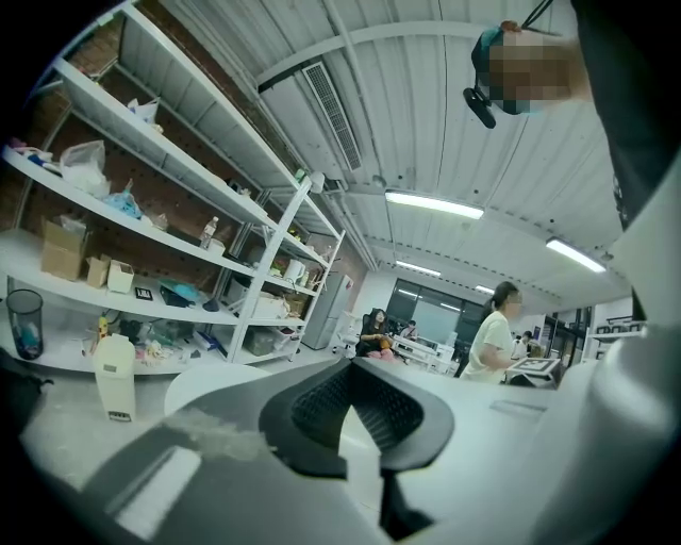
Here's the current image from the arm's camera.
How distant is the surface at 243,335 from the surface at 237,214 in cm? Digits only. 107
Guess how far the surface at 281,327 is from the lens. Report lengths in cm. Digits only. 178
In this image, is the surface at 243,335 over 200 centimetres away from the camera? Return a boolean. false
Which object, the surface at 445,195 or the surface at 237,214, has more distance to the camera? surface at 445,195
